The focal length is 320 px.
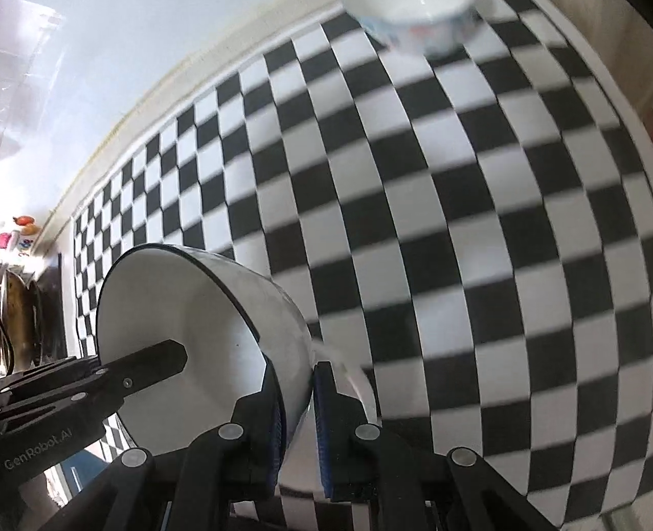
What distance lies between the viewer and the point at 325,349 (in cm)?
23.8

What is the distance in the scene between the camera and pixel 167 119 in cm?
36.4

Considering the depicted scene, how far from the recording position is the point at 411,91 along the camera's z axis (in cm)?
22.0

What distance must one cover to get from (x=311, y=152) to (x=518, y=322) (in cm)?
20.8

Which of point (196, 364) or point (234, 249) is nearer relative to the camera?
point (196, 364)

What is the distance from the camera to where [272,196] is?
27.2cm

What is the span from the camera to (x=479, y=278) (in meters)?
0.194

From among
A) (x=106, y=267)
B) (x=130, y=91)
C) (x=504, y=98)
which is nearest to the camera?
(x=504, y=98)

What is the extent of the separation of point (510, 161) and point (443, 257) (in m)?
0.087

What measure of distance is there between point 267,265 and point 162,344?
130mm

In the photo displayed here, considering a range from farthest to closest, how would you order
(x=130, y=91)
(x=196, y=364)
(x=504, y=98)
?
(x=130, y=91) → (x=504, y=98) → (x=196, y=364)

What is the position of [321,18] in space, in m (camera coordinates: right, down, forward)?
(0.003, -0.265, 0.261)

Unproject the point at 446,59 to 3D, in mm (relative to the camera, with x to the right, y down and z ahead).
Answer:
(102, -170, 206)

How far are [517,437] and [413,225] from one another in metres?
0.172

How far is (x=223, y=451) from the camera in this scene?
0.209 feet

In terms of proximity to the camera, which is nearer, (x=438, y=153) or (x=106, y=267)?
(x=438, y=153)

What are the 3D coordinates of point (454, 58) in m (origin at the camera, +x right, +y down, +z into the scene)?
(0.109, -0.171, 0.203)

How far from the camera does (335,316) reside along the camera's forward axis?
239 millimetres

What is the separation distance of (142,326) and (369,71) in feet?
0.852

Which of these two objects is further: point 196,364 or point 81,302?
point 81,302

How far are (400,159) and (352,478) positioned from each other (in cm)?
21.2

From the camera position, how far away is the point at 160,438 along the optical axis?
5.53 inches

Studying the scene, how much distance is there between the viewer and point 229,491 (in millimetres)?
59
